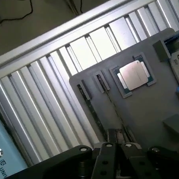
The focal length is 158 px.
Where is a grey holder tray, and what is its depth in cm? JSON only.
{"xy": [143, 112], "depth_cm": 27.9}
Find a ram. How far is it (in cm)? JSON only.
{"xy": [91, 109], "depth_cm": 27.6}
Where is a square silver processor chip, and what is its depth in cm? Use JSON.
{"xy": [133, 74], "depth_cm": 26.4}
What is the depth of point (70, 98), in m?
0.288
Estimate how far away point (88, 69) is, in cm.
27.8
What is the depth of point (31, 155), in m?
0.289
